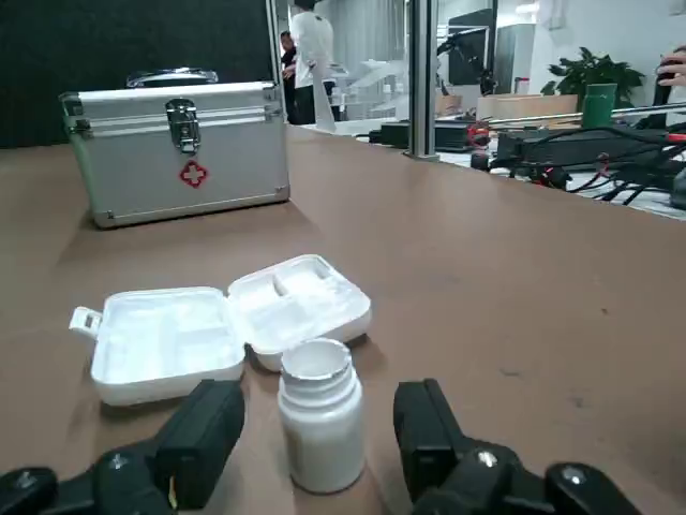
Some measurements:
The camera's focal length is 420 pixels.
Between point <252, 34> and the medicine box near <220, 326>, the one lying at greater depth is point <252, 34>.
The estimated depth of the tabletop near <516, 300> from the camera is thirty centimetres.
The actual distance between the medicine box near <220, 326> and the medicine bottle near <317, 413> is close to thirteen centimetres.
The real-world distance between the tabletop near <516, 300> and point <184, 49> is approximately one hundred seventy-nine centimetres.
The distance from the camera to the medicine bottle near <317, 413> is fifteen centimetres.
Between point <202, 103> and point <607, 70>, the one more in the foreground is point <202, 103>.
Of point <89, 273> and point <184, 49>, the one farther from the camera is point <184, 49>.
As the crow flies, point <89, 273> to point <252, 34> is one hundred sixty-eight centimetres.
